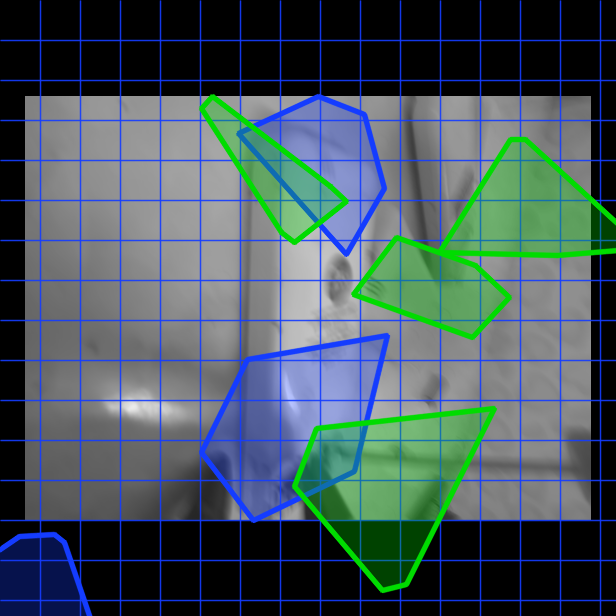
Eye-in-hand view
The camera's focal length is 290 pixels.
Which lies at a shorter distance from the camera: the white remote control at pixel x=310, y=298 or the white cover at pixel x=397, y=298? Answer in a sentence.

I'd say the white remote control.

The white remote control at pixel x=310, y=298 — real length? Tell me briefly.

4.7 in or so.

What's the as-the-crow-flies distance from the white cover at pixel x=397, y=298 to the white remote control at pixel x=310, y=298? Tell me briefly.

Around 2.9 in, point to point.

